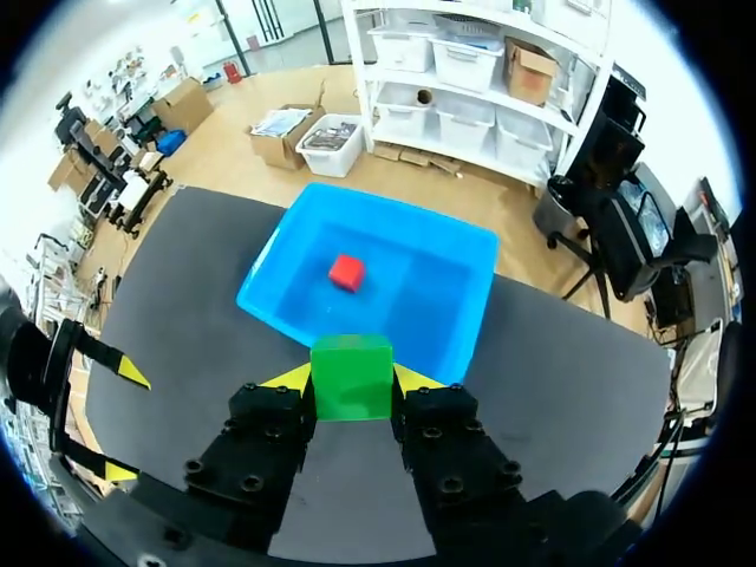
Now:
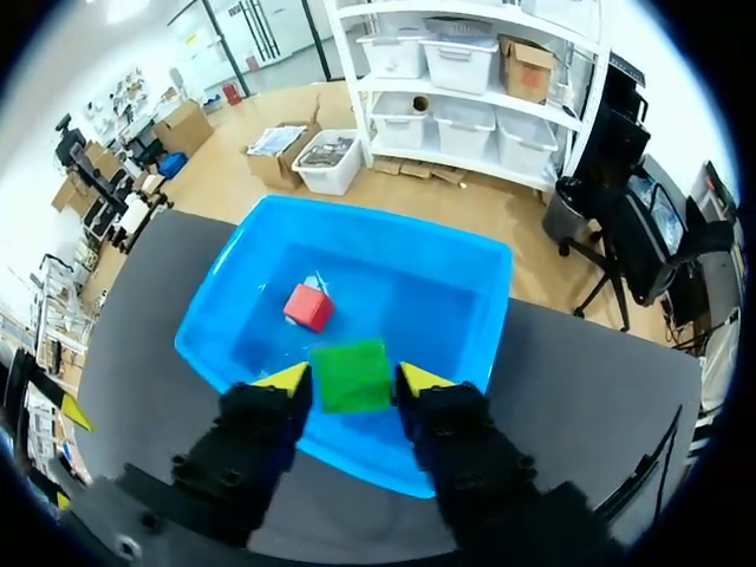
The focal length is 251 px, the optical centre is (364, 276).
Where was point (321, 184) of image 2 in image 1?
[324, 166]
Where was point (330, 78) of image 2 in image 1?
[332, 61]
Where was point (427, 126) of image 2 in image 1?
[428, 118]
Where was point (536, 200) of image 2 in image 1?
[529, 194]
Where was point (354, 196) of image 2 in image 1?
[354, 179]
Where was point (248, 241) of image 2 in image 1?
[296, 221]
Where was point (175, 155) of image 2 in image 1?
[174, 132]
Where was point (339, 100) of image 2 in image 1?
[342, 85]
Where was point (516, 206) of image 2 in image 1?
[509, 198]
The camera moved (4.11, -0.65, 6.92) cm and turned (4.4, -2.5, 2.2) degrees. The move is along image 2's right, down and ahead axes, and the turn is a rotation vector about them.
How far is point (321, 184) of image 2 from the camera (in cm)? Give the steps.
In image 1: (324, 166)
Lens distortion: too large to triangulate
Depth ≈ 131.5 cm
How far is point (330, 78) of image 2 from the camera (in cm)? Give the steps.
In image 1: (332, 61)
Lens distortion: too large to triangulate
Depth ≈ 227.5 cm
